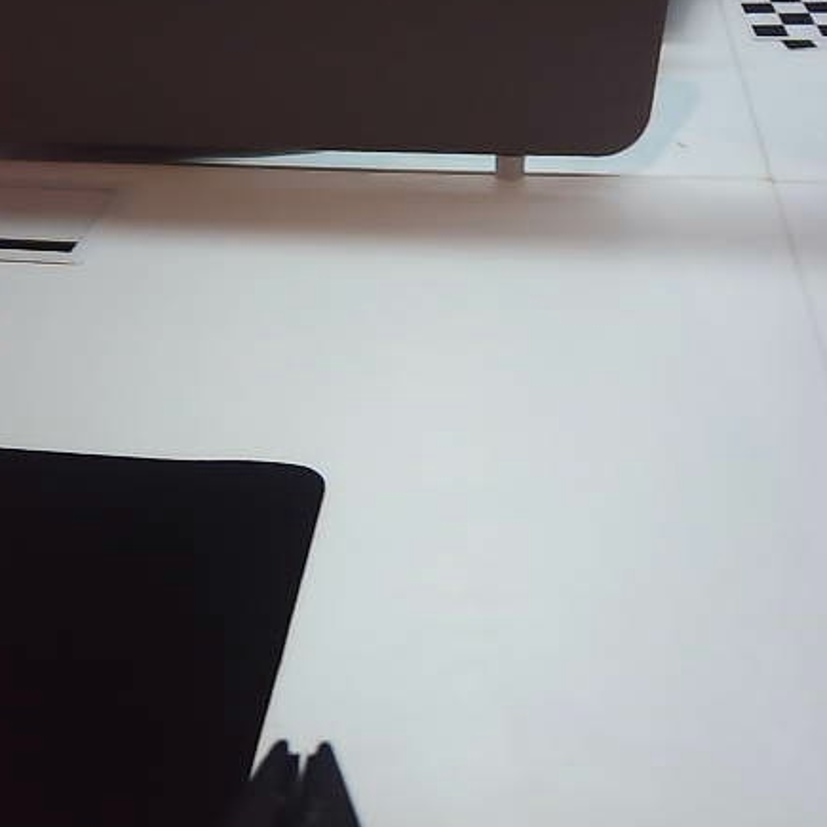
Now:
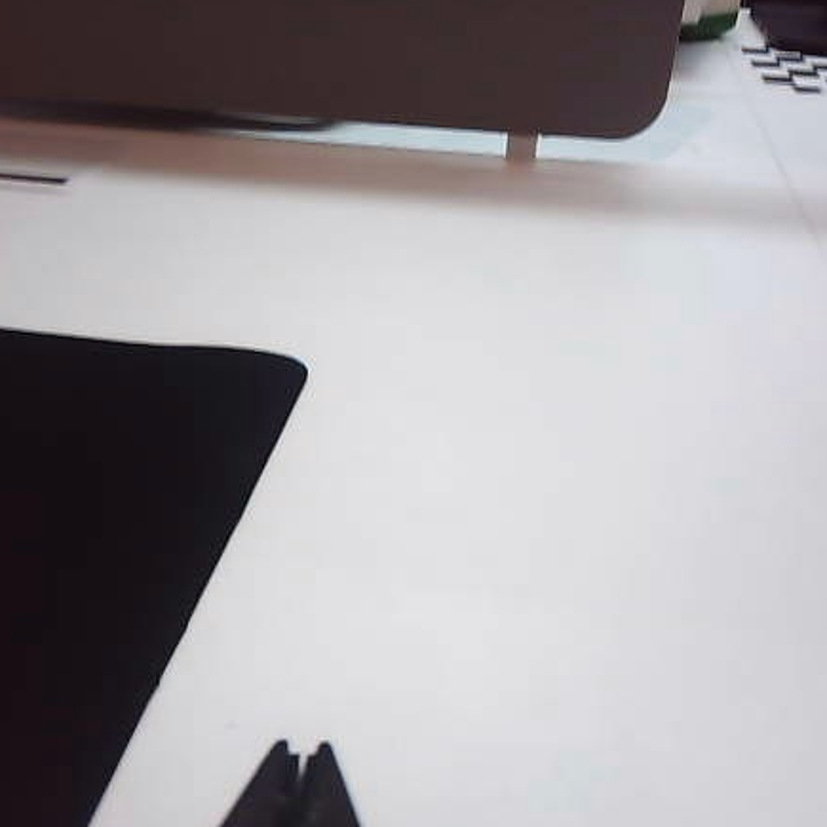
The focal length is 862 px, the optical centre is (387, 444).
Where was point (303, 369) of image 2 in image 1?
[320, 480]
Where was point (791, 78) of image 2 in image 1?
[784, 28]
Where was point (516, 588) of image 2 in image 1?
[520, 722]
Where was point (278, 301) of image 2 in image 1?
[290, 392]
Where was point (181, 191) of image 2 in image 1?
[184, 250]
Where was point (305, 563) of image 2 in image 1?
[339, 707]
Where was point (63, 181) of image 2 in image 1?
[70, 246]
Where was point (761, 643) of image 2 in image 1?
[727, 767]
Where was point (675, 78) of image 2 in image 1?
[665, 39]
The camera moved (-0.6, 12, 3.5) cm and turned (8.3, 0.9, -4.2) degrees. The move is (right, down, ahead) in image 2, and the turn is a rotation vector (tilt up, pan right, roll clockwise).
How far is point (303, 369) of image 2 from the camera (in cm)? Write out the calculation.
Same point in image 1: (320, 480)
Lens distortion: small
Corrected for the turn = (320, 480) rotated by (-8.3, -0.9, 4.2) degrees = (298, 601)
Disparity in y = 601 - 369 = 232 px
Pixels from centre = 601 - 444 = 157 px
Depth = (focal length · move down - pixels from centre · move ahead) / disparity = (862 · 12 - 157 · 3.5) / 232 = (10344 - 549.5) / 232 = 9794.5 / 232 = 42.2 cm
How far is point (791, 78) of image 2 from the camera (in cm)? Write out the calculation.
Same point in image 1: (784, 28)
Lens distortion: small
Corrected for the turn = (784, 28) rotated by (-8.3, -0.9, 4.2) degrees = (770, 202)
Disparity in y = 202 - 78 = 124 px
Pixels from centre = 202 - 444 = -242 px
Depth = (focal length · move down - pixels from centre · move ahead) / disparity = (862 · 12 - (-242) · 3.5) / 124 = (10344 - (-847)) / 124 = 11191 / 124 = 90.2 cm
